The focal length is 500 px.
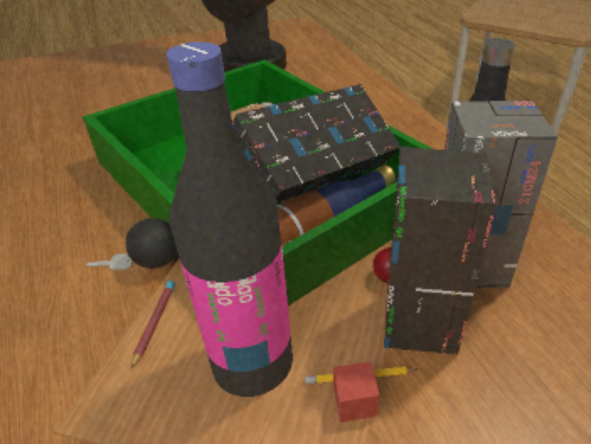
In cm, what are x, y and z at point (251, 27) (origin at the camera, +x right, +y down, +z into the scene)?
(-7.6, -35.5, 93.2)

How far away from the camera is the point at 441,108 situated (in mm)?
2130

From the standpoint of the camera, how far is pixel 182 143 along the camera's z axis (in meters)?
0.80

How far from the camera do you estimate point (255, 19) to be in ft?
3.04

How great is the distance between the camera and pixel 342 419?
1.413 ft

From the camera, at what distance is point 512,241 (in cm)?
49.2

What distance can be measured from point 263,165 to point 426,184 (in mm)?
206

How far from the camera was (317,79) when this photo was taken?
0.96 m

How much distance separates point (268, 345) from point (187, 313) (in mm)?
147

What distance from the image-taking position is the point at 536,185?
1.464 feet

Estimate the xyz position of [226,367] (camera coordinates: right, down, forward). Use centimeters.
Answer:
(-5.6, 12.3, 43.5)

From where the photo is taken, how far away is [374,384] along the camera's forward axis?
0.42 m

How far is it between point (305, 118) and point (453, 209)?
0.26 metres

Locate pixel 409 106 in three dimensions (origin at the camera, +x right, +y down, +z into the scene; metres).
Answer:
(0.203, -0.204, 0.868)

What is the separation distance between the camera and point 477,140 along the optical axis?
41.9 cm
